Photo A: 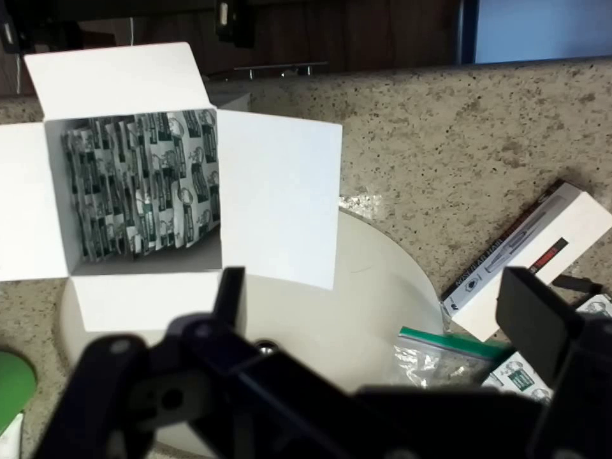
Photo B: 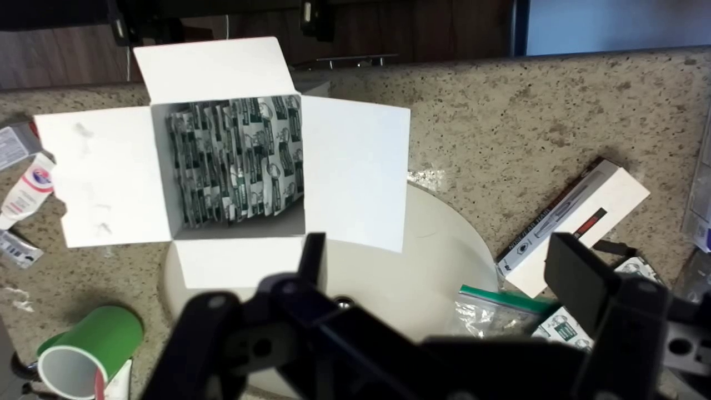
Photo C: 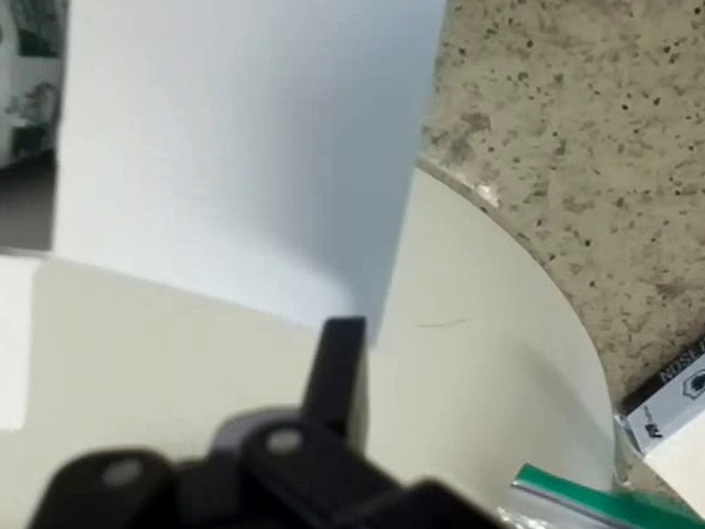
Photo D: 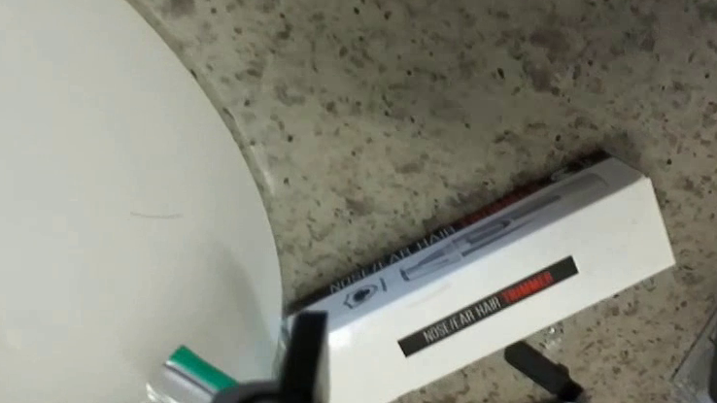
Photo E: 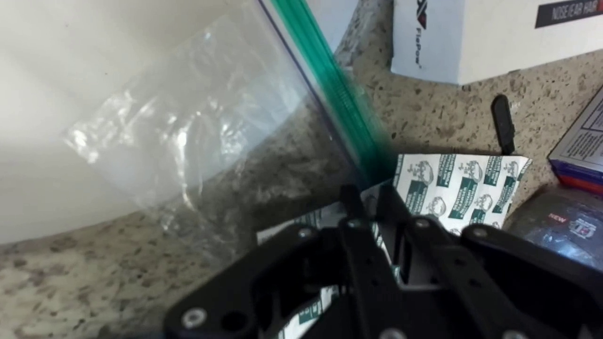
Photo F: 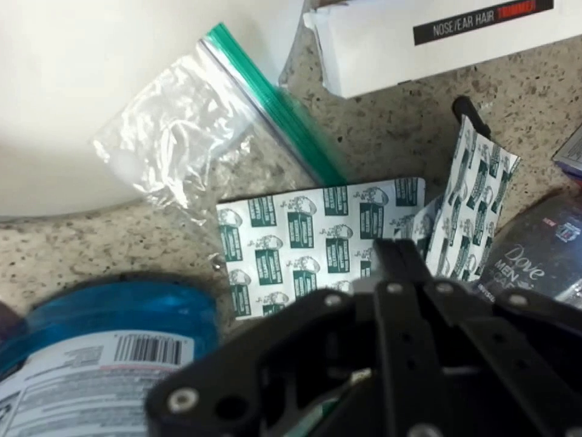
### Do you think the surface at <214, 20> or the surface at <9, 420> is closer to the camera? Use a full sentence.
Weighing the surface at <214, 20> against the surface at <9, 420> for camera distance, the nearer is the surface at <9, 420>.

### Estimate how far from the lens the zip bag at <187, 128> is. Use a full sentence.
The estimated depth of the zip bag at <187, 128> from the camera is 26.0cm.

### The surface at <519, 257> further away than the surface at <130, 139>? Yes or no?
yes

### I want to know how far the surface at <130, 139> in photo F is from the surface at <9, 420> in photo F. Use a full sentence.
Going straight from the surface at <130, 139> in photo F to the surface at <9, 420> in photo F covers 14.9cm.

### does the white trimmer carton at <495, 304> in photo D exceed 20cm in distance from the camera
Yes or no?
yes

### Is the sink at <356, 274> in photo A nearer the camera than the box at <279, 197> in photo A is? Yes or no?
no

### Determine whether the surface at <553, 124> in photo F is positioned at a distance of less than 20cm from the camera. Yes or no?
no

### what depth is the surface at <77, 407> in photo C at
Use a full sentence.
The range from the camera to the surface at <77, 407> in photo C is 40.5cm.

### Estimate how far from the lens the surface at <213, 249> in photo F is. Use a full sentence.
The distance from the camera to the surface at <213, 249> in photo F is 29.3cm.

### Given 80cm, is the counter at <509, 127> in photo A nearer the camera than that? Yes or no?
yes

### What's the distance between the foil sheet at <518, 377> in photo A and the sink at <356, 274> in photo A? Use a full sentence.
The straight-line distance between the foil sheet at <518, 377> in photo A and the sink at <356, 274> in photo A is 20.3cm.

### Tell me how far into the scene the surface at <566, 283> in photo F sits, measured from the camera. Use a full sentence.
The range from the camera to the surface at <566, 283> in photo F is 27.5cm.

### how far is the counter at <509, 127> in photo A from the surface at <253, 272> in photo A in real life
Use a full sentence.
The segment joining the surface at <253, 272> in photo A and the counter at <509, 127> in photo A has a length of 27.7cm.

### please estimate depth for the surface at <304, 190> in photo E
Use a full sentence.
Looking through the camera, the surface at <304, 190> in photo E is about 17.2cm away.

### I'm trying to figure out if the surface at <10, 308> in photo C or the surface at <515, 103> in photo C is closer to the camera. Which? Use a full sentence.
Looking at the surface at <10, 308> in photo C and the surface at <515, 103> in photo C, the camera sits closer to the surface at <10, 308> in photo C.

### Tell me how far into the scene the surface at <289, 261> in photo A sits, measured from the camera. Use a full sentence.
The camera is separated from the surface at <289, 261> in photo A by 26.7cm.

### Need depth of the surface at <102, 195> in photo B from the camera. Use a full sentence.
The distance from the camera to the surface at <102, 195> in photo B is 27.8cm.

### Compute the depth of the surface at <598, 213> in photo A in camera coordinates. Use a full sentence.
The scene depth at the surface at <598, 213> in photo A is 40.4cm.

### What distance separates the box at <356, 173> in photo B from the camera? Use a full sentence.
Looking through the camera, the box at <356, 173> in photo B is about 25.8cm away.

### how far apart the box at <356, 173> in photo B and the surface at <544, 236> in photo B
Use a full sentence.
The real-world distance between the box at <356, 173> in photo B and the surface at <544, 236> in photo B is approximately 25.1cm.

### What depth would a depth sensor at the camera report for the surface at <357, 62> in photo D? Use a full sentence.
The depth of the surface at <357, 62> in photo D is 28.4cm.

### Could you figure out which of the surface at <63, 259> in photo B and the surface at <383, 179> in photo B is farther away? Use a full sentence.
Between the surface at <63, 259> in photo B and the surface at <383, 179> in photo B, the one lying at greater depth is the surface at <63, 259> in photo B.

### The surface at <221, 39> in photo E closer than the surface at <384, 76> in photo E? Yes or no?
yes

